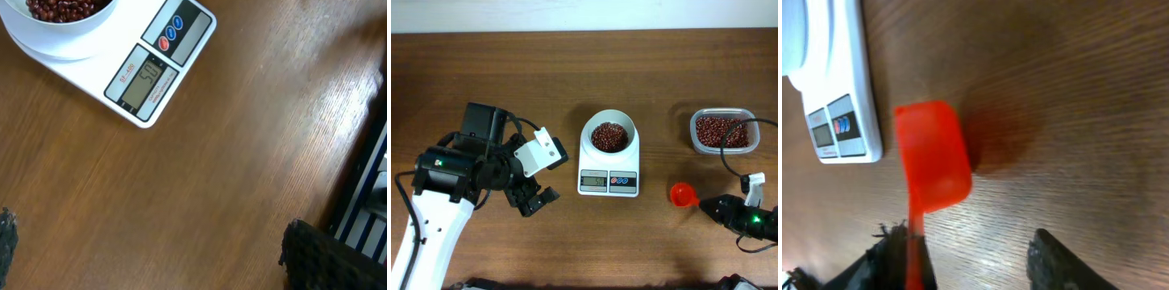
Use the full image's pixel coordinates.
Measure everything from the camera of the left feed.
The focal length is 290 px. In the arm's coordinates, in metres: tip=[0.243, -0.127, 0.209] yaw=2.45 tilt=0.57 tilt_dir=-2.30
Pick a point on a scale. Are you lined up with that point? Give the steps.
Scale: at (154, 61)
Spot straight below the gripper: (148, 186)
Gap right in the image: about 0.006 m
Gap up in the image: about 0.135 m
Image right, in the arm's axes = (cos(yaw), sin(yaw)) = (cos(2.45), sin(2.45)) = (-0.770, 0.638)
Image up, in the arm's axes = (-sin(yaw), cos(yaw)) = (-0.638, -0.770)
Move = gap right * image right + gap up * image up = 0.006 * (-0.770, 0.638) + 0.135 * (-0.638, -0.770) = (-0.091, -0.100) m
Target = tip + move = (0.243, -0.127) + (-0.091, -0.100) = (0.152, -0.227) m
Length of the move = sqrt((-0.091)^2 + (-0.100)^2) = 0.135 m
Lined up (within 0.02 m)? 0.135 >= 0.02, so no
